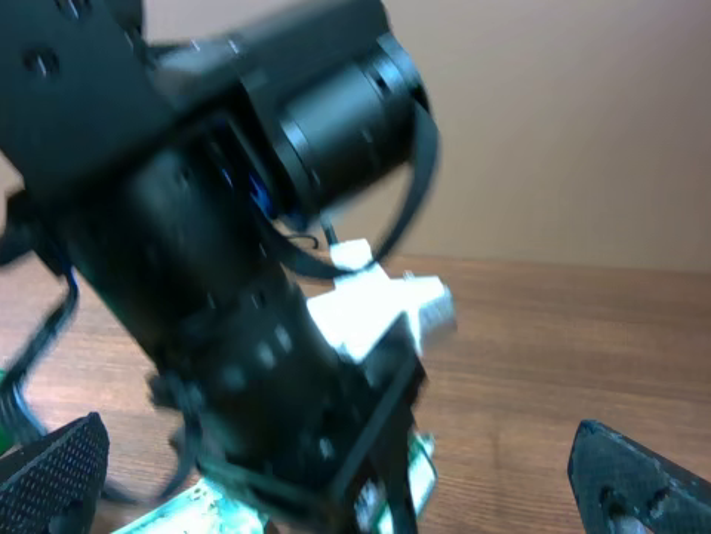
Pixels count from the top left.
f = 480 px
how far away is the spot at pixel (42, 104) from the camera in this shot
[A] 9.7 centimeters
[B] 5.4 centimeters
A
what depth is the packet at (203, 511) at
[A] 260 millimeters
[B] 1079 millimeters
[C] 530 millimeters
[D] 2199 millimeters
A
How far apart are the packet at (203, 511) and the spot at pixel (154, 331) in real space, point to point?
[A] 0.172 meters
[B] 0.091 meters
A
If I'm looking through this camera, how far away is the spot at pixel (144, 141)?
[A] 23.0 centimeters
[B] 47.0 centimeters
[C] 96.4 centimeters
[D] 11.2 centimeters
D
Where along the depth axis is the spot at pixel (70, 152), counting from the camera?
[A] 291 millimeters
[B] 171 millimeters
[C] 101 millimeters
C
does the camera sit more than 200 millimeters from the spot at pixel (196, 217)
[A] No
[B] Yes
A
